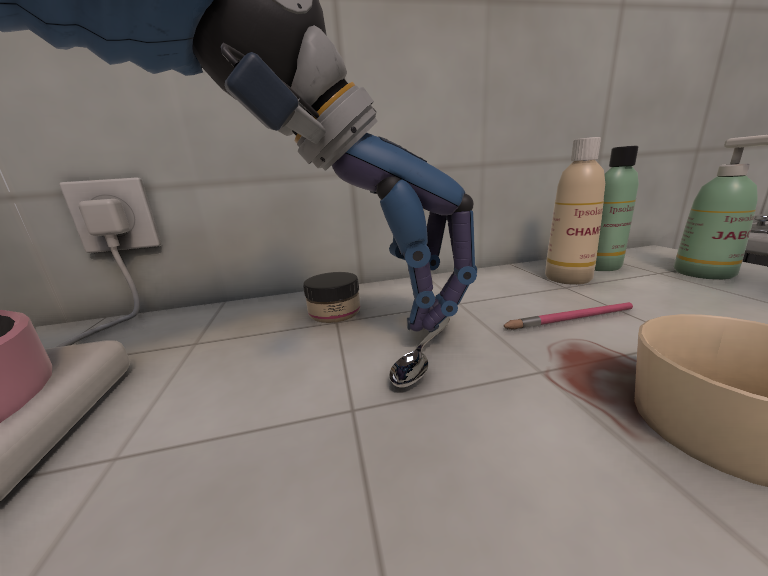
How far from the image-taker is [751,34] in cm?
50.1

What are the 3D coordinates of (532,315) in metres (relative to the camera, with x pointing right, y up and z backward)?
(0.162, -0.030, -0.347)

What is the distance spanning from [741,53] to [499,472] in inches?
30.46

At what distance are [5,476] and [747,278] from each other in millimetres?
719

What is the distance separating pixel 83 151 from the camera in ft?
1.210

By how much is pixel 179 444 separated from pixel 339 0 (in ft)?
1.575

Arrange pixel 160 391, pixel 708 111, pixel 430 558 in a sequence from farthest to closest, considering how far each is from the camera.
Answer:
pixel 708 111 > pixel 160 391 > pixel 430 558

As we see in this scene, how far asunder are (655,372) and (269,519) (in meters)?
0.223

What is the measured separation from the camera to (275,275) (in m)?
0.461

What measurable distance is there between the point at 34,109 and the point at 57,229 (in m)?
0.131

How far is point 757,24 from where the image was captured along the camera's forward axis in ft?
1.632

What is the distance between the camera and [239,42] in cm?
17.7

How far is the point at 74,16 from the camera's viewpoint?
0.479ft

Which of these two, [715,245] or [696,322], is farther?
[715,245]

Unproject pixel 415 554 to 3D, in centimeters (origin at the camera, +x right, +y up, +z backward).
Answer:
(1.4, -11.5, -13.7)

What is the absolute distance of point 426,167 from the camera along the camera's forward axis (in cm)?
23.0

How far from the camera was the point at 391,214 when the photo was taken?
0.232m

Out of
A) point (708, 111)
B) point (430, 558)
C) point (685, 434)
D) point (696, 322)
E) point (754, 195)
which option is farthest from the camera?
point (708, 111)

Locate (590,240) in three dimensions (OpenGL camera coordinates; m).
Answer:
(0.263, 0.060, -0.403)

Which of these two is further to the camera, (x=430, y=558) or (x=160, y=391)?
(x=160, y=391)

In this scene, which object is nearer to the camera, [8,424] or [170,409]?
[8,424]

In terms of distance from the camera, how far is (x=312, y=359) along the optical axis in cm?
29.2

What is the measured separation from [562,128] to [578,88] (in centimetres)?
5.6
